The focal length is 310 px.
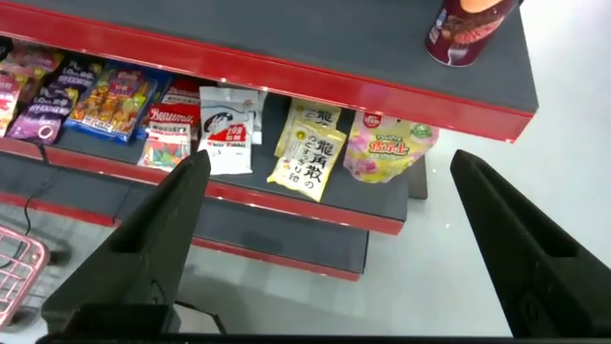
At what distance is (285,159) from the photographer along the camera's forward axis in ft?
2.445

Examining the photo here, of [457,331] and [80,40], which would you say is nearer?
[80,40]

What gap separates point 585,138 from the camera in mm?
1508

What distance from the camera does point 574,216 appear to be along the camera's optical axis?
1.368 m

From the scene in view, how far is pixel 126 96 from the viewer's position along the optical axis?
77.8 centimetres

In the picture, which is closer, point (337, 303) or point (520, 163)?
point (337, 303)

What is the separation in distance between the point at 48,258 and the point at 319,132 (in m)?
0.973

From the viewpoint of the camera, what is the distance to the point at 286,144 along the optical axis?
0.769 meters

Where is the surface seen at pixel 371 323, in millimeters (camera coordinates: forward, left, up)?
(1096, -226, -517)

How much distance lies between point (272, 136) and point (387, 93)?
482 mm

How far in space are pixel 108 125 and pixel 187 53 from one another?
50.8 cm

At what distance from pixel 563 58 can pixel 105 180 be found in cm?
226.7

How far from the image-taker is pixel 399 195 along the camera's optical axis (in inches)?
30.01

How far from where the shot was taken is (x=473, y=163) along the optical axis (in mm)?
112

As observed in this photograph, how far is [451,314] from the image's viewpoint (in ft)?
3.687

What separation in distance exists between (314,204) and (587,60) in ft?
6.230

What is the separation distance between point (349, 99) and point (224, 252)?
92.7 cm

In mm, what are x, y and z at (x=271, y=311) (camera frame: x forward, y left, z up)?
(1082, 120, -472)

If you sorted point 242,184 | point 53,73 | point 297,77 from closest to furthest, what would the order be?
point 297,77, point 242,184, point 53,73

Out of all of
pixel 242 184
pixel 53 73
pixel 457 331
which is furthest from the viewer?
pixel 457 331

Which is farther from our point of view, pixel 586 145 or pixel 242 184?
pixel 586 145

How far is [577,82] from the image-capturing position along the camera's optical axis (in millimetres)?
1638

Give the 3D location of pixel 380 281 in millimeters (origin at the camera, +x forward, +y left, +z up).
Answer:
(1139, -266, -386)
